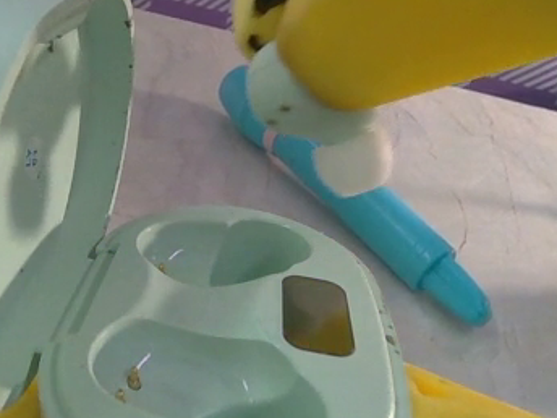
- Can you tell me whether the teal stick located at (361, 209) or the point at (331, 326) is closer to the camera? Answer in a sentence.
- Looking at the teal stick located at (361, 209) and the point at (331, 326), what sits nearer the lens is the point at (331, 326).
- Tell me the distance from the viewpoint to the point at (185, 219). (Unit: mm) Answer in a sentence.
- The point at (185, 219) has a depth from the camera of 90 millimeters.
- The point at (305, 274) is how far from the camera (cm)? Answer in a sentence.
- The point at (305, 274) lies at roughly 8.6 centimeters from the camera.
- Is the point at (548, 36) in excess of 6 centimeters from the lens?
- Yes
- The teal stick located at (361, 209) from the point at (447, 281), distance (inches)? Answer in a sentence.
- As the crow flies, the teal stick located at (361, 209) to the point at (447, 281) is 2.5 inches.
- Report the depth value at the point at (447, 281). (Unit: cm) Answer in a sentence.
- Seen from the camera, the point at (447, 281) lies at a depth of 35.0 centimeters.
